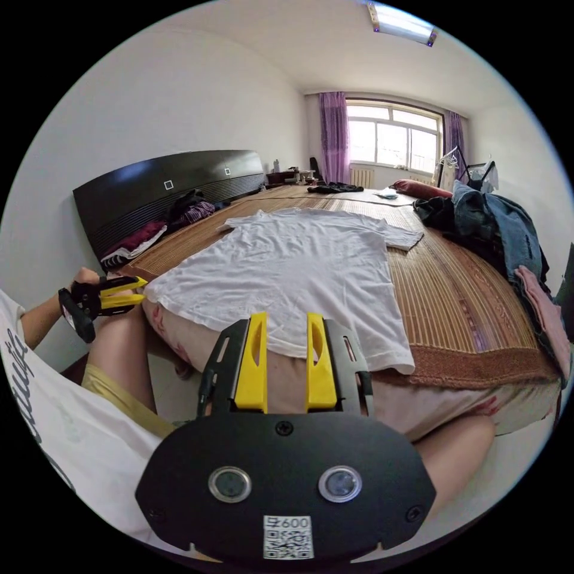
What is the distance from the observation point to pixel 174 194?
1.227 meters

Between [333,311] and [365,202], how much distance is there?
1.129 m

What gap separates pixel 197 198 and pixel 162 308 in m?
1.176

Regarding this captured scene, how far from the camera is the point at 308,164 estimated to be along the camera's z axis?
12.551 feet

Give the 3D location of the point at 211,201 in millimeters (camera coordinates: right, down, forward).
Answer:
(-842, -1017, 1606)

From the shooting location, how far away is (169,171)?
1.105 m

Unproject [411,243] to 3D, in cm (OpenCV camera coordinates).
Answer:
(47.6, -19.3, 52.6)

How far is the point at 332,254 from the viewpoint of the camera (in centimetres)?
50.1

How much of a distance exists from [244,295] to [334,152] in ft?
16.177

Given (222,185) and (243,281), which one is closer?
(243,281)

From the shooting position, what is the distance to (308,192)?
1.524 meters

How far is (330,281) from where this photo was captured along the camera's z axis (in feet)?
1.307

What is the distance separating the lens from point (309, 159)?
12.449 feet

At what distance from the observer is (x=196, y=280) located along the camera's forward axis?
0.458 meters

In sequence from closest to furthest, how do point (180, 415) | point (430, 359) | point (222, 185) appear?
point (430, 359)
point (180, 415)
point (222, 185)

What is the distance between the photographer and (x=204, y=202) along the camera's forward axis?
1.177 m

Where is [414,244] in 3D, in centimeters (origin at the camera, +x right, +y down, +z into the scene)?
(47.8, -18.6, 51.5)

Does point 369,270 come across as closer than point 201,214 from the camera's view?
Yes

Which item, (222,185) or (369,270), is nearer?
(369,270)

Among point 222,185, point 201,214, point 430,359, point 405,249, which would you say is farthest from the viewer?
point 222,185

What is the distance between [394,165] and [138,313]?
542.1 cm

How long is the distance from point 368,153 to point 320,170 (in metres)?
1.426

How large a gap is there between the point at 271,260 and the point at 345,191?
1504mm
